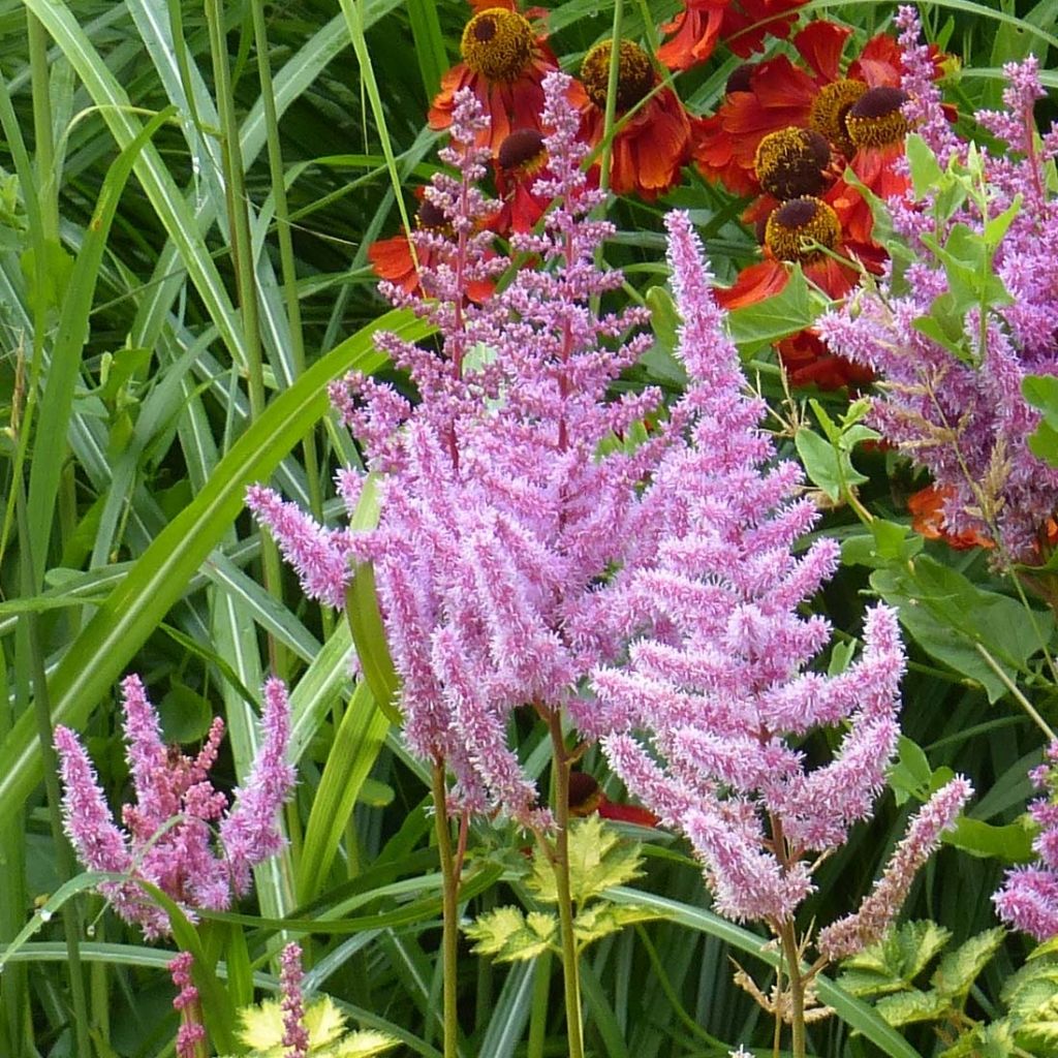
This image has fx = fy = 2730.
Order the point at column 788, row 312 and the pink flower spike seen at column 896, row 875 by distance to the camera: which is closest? pink flower spike seen at column 896, row 875
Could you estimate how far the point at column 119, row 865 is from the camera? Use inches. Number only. 43.3
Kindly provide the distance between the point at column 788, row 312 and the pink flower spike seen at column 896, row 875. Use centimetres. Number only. 32.0
